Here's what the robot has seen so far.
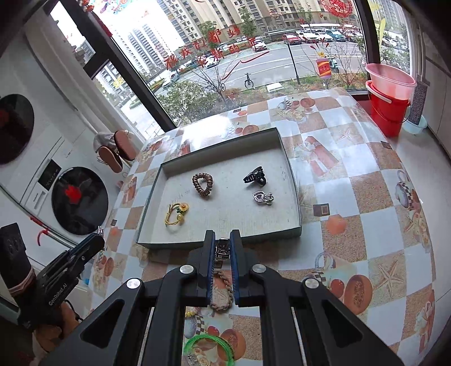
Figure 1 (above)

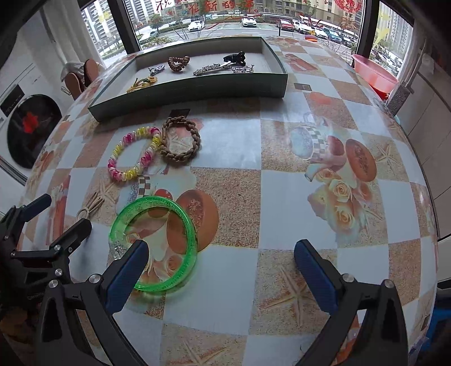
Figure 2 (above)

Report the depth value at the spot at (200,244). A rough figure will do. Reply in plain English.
The spot at (200,244) is at a depth of 12 centimeters.
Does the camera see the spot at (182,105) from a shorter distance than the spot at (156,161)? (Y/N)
N
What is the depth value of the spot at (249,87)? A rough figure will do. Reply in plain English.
The spot at (249,87) appears at a camera distance of 18 centimeters.
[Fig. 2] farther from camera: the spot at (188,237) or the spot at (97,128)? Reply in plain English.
Seen from the camera, of the spot at (188,237) and the spot at (97,128) the further one is the spot at (97,128).
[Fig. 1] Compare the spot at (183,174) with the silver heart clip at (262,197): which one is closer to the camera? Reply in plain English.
Of the spot at (183,174) and the silver heart clip at (262,197), the shallower in depth is the silver heart clip at (262,197).
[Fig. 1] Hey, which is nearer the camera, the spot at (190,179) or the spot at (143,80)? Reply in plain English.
In the depth comparison of the spot at (190,179) and the spot at (143,80), the closer one is the spot at (190,179).
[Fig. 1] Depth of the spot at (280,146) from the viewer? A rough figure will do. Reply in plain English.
The spot at (280,146) lies at roughly 32 centimeters from the camera.
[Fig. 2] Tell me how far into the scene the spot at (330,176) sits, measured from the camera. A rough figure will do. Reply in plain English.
The spot at (330,176) appears at a camera distance of 13 centimeters.
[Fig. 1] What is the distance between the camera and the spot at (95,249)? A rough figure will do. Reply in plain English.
The depth of the spot at (95,249) is 16 centimeters.
